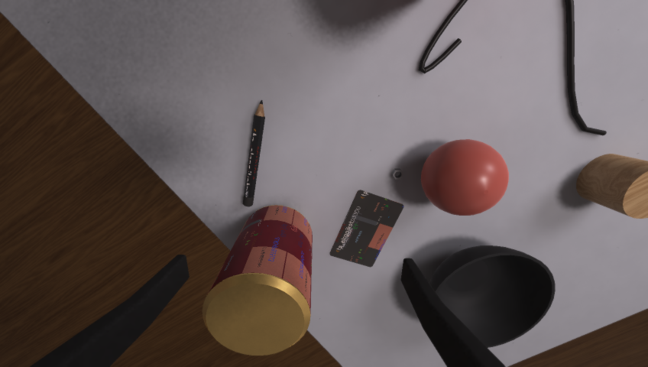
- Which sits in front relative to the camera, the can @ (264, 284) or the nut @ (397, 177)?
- the can
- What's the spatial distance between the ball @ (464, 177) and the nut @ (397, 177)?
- 2.7 inches
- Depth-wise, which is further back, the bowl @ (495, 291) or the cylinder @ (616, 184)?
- the bowl
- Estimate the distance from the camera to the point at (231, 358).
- 54.4 inches
